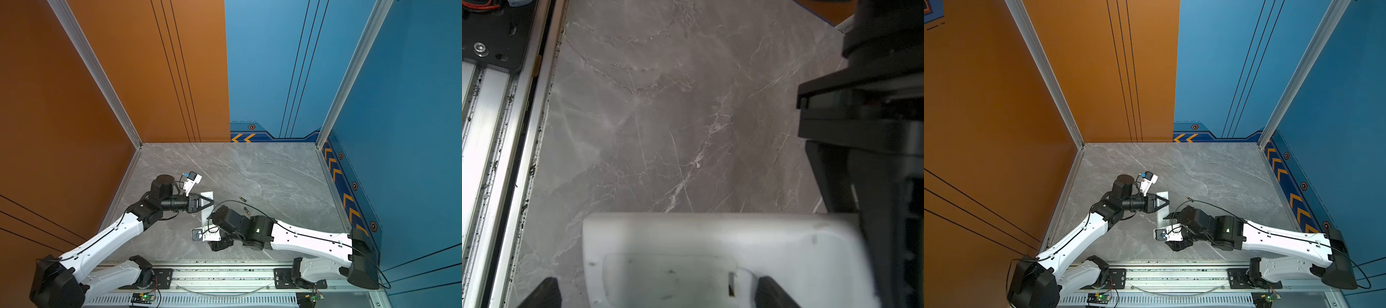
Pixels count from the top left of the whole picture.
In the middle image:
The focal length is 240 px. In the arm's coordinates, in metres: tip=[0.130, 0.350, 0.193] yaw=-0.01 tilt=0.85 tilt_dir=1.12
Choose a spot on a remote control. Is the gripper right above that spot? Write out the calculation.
Remote control: at (791, 260)
Going straight down, the gripper lands at: (652, 285)
Error right in the picture: about 0.048 m
Error up in the picture: about 0.009 m
Picture right, in the arm's axes = (cos(yaw), sin(yaw)) = (cos(-0.01), sin(-0.01)) = (1.000, -0.010)
Picture up, in the arm's axes = (-sin(yaw), cos(yaw)) = (0.010, 1.000)
Move = error right * picture right + error up * picture up = 0.048 * (1.000, -0.010) + 0.009 * (0.010, 1.000) = (0.048, 0.009) m
New position = tip + move = (0.130, 0.350) + (0.048, 0.009) = (0.178, 0.359) m
Distance to move = sqrt(0.048^2 + 0.009^2) = 0.049 m
Lined up (within 0.02 m)? 0.049 >= 0.02, so no
